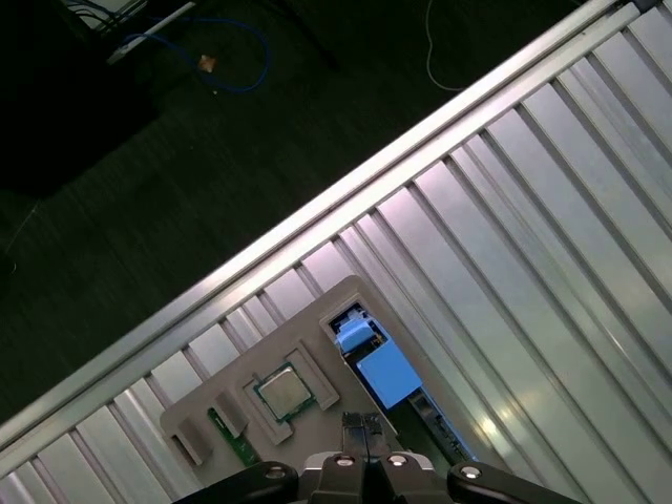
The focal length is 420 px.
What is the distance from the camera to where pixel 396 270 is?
35.4 cm

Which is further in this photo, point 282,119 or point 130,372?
point 282,119

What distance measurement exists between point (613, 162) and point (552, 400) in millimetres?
212

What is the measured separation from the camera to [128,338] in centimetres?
35.2

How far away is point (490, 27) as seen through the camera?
3.967 ft

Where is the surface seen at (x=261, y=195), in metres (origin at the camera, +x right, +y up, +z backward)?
(-0.209, 0.172, -1.173)

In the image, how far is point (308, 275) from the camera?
35.6 centimetres

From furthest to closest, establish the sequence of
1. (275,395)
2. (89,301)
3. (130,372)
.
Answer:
(89,301), (130,372), (275,395)

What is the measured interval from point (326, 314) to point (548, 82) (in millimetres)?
281

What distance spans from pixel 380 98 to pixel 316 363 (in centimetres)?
102.8

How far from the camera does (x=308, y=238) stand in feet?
1.171

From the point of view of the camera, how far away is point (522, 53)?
361mm

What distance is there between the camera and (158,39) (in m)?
1.188

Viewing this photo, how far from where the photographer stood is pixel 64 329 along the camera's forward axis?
1.158m

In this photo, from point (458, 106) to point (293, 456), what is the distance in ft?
1.069

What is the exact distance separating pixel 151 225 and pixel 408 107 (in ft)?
2.646

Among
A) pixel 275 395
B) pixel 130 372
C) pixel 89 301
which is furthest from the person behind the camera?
pixel 89 301

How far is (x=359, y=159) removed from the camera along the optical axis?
118.0cm

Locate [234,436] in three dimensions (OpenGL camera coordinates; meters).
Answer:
(-0.078, -0.138, -0.317)

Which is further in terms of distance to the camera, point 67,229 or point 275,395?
point 67,229

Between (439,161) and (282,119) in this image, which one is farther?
(282,119)

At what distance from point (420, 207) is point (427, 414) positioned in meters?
0.200

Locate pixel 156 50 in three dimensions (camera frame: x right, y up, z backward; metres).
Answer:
(-0.525, 0.603, -1.205)
